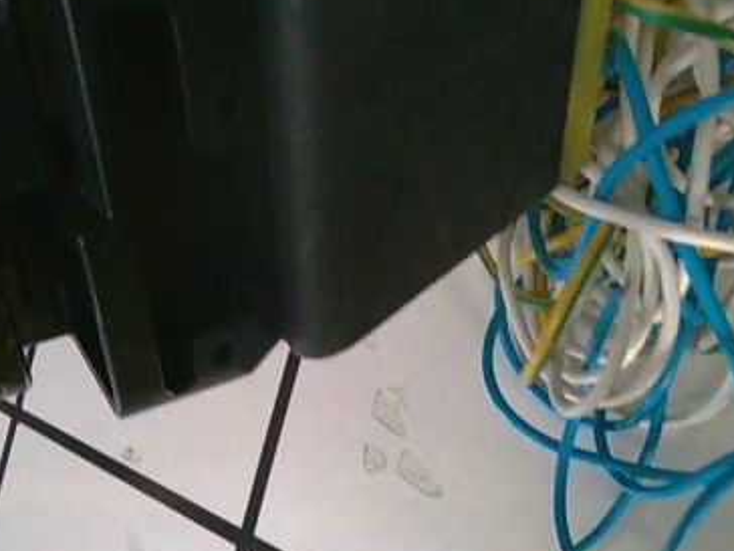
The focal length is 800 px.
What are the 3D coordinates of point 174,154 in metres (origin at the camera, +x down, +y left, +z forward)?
(-0.011, 0.018, 0.074)

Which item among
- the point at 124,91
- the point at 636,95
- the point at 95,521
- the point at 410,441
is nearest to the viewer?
the point at 124,91

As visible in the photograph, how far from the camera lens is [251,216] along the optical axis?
81 millimetres

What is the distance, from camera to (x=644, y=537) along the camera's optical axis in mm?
118

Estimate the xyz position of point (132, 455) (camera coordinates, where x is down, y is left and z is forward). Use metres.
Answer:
(0.044, 0.058, 0.192)

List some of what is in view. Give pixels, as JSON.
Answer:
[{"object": "cables", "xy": [658, 216]}]

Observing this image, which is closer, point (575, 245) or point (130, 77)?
point (130, 77)

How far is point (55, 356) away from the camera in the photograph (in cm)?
21.9

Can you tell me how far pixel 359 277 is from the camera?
0.08 meters

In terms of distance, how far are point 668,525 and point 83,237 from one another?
93 mm

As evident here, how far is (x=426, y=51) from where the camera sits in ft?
0.25

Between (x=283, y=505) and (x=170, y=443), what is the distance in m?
0.04

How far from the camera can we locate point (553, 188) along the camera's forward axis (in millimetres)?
98

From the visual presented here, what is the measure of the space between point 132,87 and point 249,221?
0.02m

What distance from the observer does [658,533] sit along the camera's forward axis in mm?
117

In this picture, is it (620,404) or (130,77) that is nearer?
(130,77)

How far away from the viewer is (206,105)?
73 mm
